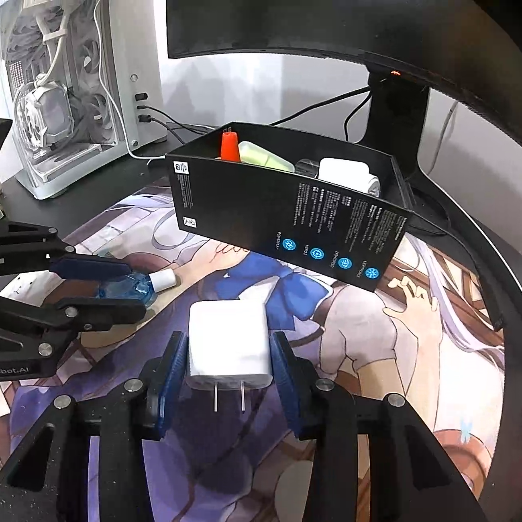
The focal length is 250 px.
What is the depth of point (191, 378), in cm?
11.0
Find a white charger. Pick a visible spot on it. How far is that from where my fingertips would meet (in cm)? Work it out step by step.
Where the fingertips would meet: at (230, 346), depth ≈ 12.9 cm
White charger: at (229, 350), depth ≈ 11.3 cm
Forward = object depth − fingertip depth = 11.3 − 12.9 = -1.6 cm
Right of the fingertips ≈ -0.1 cm
Down from the fingertips ≈ -0.2 cm
Total distance = √(forward² + right² + down²) = √((-1.6)² + (-0.1)² + (-0.2)²) = 1.6 cm
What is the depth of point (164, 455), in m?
0.10
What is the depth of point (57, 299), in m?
0.17
